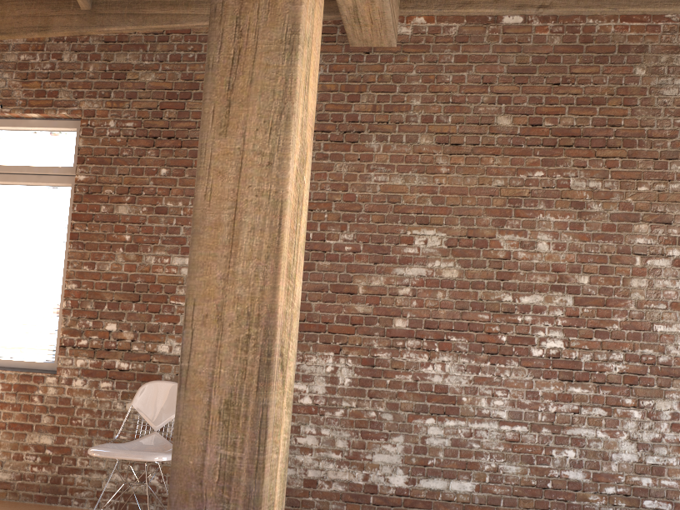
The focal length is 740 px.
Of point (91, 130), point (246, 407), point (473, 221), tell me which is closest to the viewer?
point (246, 407)

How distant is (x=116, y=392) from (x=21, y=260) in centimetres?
122

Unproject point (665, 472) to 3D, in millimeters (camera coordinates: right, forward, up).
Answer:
(1957, 4276, -1301)

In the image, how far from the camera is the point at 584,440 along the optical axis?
437 centimetres

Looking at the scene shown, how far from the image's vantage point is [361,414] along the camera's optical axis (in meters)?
4.61

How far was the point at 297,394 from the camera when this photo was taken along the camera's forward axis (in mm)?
4703

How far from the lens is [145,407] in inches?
183

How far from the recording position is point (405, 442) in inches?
179

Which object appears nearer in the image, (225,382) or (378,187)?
(225,382)

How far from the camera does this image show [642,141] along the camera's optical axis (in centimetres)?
464

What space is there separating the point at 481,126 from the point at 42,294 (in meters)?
3.21

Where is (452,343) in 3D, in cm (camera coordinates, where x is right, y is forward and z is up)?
(71, 460, -56)

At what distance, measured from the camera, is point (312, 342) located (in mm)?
4744

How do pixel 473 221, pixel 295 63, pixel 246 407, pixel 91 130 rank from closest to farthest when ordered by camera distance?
1. pixel 246 407
2. pixel 295 63
3. pixel 473 221
4. pixel 91 130

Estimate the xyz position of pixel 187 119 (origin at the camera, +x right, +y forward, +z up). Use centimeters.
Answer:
(-104, 514, 91)

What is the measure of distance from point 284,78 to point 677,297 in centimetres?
323

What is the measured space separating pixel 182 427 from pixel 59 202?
3645 millimetres

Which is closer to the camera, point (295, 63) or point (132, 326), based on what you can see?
point (295, 63)

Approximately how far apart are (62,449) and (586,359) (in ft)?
11.4

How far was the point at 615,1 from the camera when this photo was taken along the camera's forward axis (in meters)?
4.76

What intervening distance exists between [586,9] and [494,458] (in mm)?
2857

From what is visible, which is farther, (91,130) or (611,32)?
(91,130)

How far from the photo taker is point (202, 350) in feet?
6.97
